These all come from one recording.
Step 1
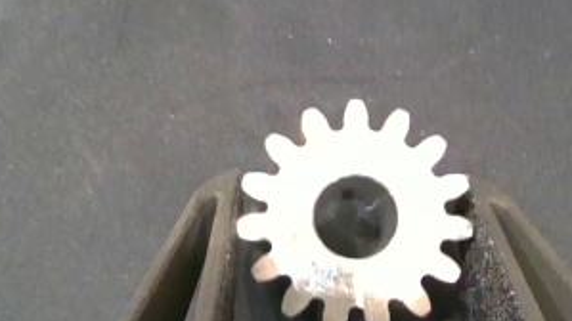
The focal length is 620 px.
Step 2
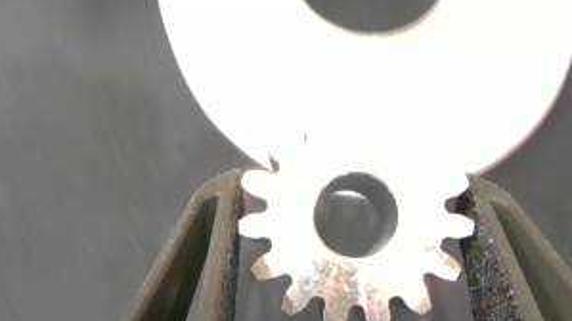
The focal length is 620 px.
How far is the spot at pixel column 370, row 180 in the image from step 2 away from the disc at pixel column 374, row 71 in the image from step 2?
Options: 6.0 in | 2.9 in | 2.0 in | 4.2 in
4.2 in

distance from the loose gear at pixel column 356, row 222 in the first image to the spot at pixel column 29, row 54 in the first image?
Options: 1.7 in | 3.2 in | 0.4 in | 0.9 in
3.2 in

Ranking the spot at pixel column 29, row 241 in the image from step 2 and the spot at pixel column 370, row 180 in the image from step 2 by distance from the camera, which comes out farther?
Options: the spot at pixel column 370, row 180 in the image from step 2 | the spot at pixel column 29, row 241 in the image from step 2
the spot at pixel column 29, row 241 in the image from step 2

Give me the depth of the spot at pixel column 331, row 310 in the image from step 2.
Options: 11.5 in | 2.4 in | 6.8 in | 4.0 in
4.0 in

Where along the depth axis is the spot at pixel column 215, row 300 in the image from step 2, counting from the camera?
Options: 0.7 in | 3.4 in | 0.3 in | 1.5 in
3.4 in

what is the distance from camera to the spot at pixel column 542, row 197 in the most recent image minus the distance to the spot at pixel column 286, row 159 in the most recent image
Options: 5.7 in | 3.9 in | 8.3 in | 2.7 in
3.9 in

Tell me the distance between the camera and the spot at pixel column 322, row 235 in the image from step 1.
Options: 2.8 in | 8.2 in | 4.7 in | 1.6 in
4.7 in

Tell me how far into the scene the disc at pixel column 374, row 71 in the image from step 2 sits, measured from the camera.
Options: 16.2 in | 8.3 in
8.3 in

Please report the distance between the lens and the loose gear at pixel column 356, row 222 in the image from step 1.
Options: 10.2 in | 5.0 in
5.0 in

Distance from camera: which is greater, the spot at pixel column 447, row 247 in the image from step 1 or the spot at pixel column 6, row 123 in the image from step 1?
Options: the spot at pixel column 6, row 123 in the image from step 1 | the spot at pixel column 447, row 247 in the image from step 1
the spot at pixel column 6, row 123 in the image from step 1

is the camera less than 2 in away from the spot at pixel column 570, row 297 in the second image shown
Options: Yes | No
No

